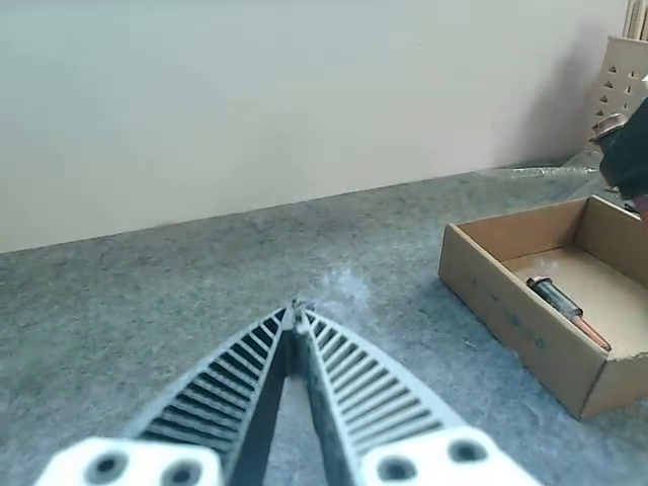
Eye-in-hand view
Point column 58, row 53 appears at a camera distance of 36.8 centimeters.
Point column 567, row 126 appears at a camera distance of 59.8 centimeters.
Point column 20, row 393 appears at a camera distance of 28.4 centimeters.
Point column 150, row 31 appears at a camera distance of 38.3 centimeters.
